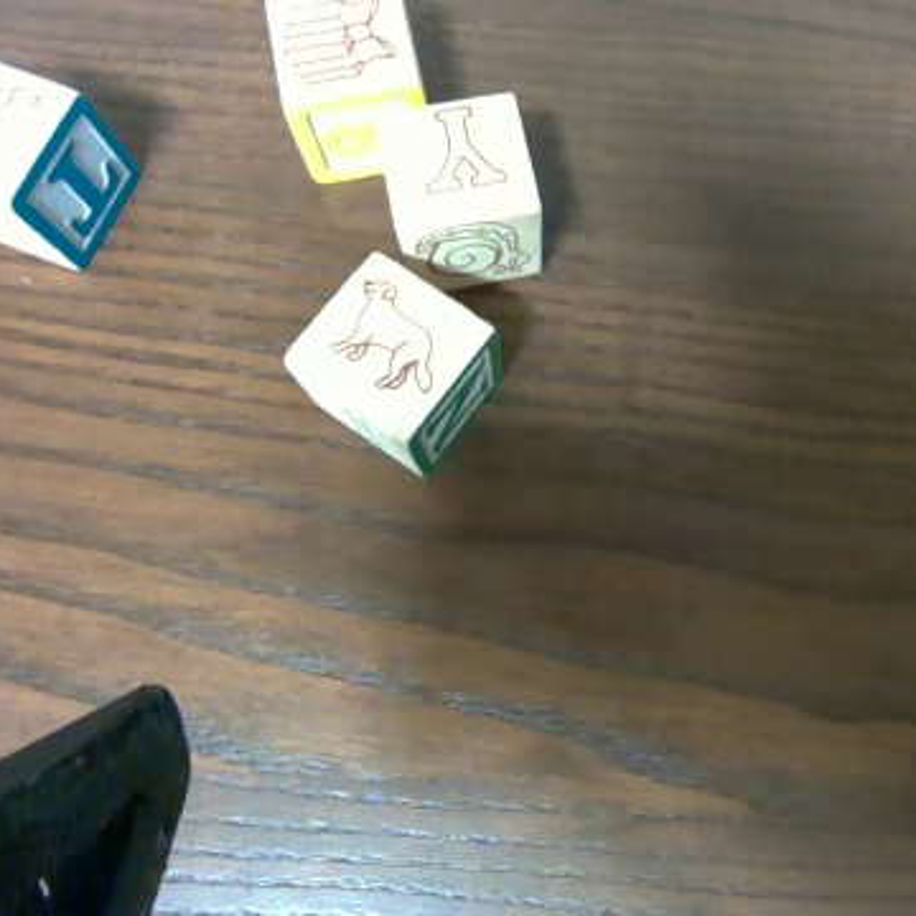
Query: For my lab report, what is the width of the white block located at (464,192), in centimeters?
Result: ~2.9 cm
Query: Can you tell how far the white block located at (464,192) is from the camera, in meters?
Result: ~0.167 m
